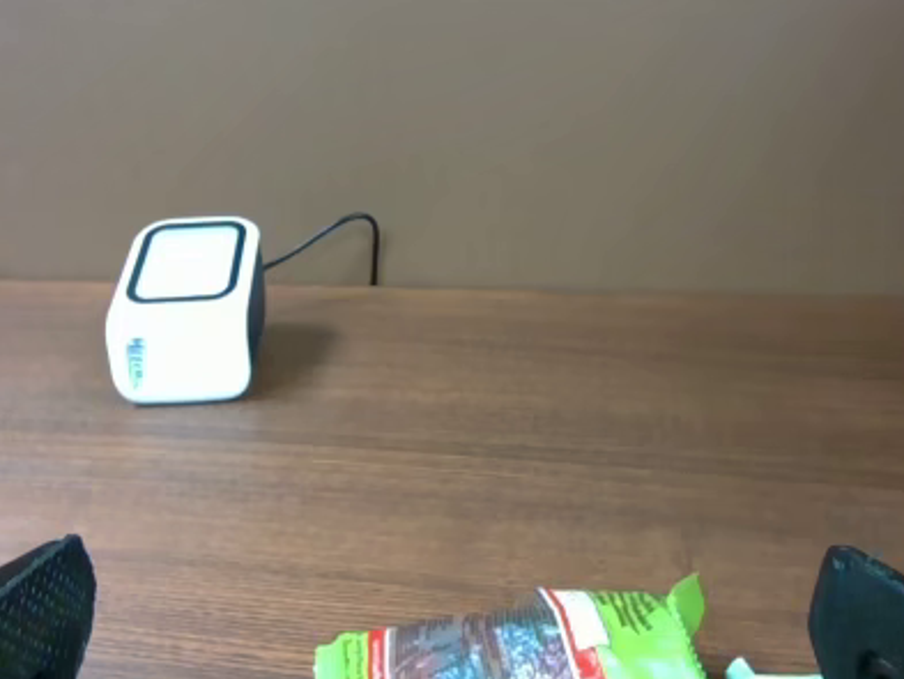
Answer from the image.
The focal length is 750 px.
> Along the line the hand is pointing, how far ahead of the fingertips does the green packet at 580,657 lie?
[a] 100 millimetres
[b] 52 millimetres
a
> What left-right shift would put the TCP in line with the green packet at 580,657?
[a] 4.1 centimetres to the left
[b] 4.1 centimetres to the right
b
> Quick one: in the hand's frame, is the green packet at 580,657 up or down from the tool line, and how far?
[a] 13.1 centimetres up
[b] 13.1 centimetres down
b
